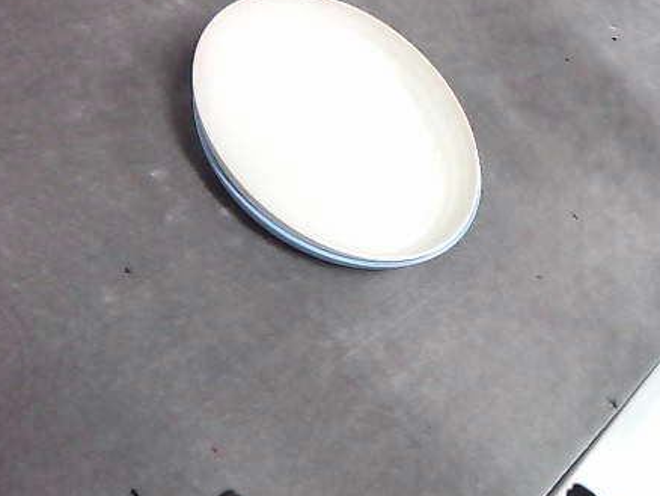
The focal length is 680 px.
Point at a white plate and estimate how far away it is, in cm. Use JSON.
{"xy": [333, 122], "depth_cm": 49.1}
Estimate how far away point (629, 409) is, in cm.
50.5
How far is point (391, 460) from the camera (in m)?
0.40
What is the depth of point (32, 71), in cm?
40.6
